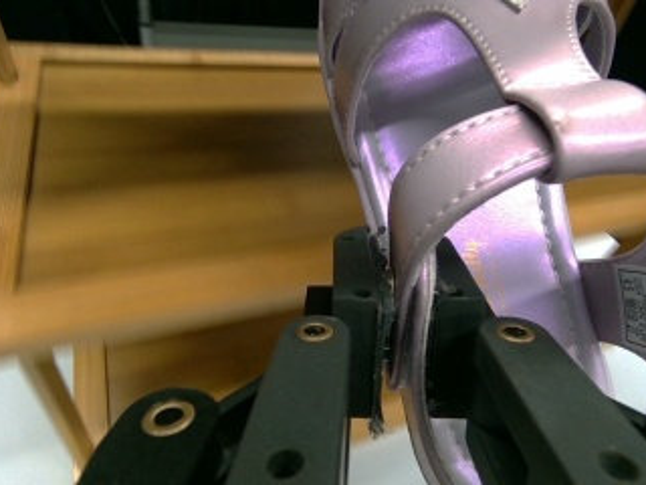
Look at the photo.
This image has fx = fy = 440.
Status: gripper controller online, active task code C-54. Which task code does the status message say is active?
The active task code is C-54.
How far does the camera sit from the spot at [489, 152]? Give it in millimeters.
71 millimeters.
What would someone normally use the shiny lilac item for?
It is a sandal, normally worn on the foot for walking.
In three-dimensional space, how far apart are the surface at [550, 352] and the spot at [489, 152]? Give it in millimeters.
33 millimeters.
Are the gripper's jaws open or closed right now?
The gripper is closed on a strap and the edge of the shoe.
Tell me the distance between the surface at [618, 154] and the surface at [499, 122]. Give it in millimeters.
19 millimeters.
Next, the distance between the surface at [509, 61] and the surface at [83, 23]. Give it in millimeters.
1985 millimeters.
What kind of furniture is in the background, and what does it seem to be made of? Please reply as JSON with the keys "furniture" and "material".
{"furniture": "shelf unit", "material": "wood"}
